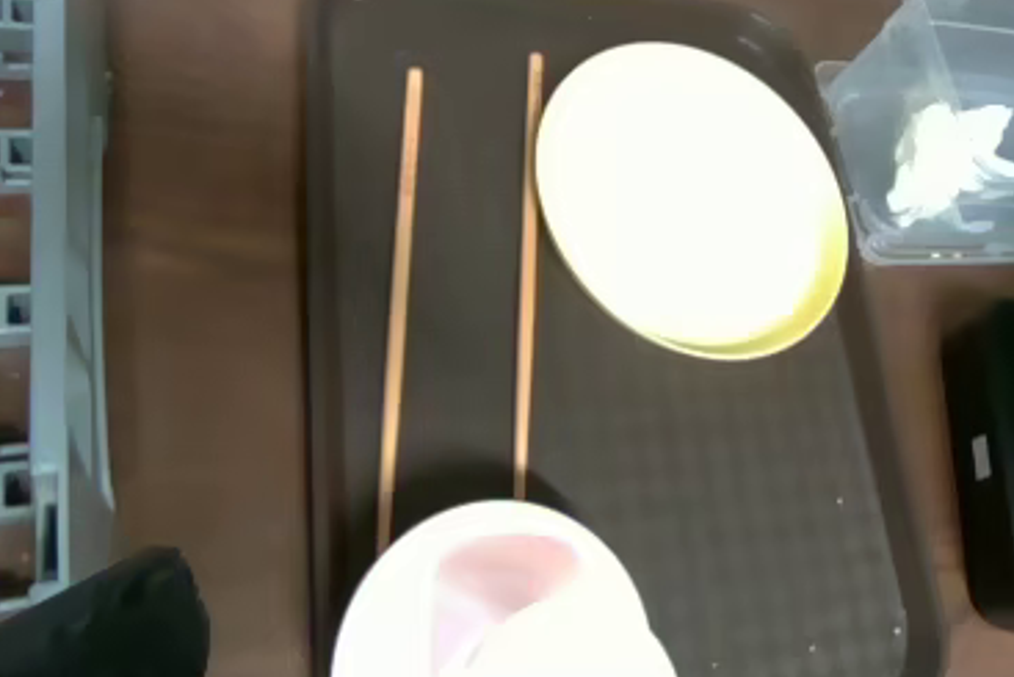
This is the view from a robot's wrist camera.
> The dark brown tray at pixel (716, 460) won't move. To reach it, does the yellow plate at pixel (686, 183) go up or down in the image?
down
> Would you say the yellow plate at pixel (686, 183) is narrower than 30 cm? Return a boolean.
True
